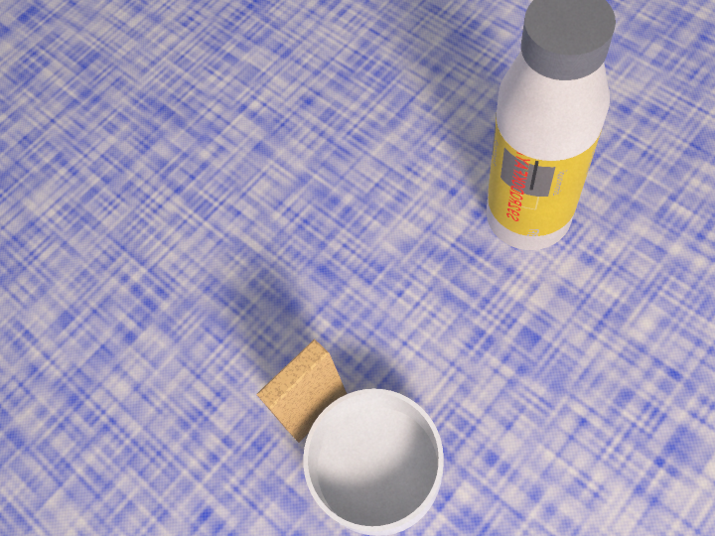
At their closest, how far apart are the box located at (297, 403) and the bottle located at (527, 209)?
approximately 0.107 metres

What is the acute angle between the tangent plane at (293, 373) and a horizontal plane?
approximately 0°

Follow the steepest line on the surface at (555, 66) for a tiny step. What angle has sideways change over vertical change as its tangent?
approximately 0°

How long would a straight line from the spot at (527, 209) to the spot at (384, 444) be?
approximately 0.121 metres

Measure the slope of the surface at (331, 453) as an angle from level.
approximately 0°

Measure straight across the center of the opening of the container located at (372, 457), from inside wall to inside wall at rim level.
approximately 0.053 metres

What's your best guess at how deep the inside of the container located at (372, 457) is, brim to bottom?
approximately 0.022 metres

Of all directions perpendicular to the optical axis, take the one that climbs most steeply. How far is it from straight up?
approximately 64°

